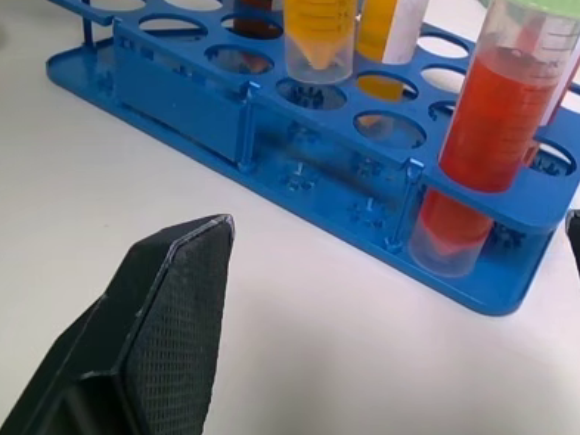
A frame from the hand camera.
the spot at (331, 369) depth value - 176 mm
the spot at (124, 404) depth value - 63 mm
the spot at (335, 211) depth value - 230 mm
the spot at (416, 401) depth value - 171 mm
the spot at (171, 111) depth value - 245 mm
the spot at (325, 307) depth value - 196 mm
